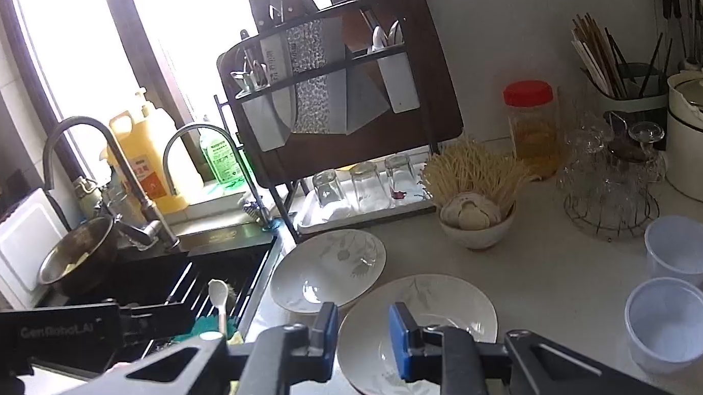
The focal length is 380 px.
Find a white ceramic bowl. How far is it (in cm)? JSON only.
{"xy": [477, 240], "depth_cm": 50.3}
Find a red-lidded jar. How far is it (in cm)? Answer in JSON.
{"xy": [528, 100], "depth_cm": 58.8}
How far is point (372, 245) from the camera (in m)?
0.59
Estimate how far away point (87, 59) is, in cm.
84.6
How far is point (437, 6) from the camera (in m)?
0.59
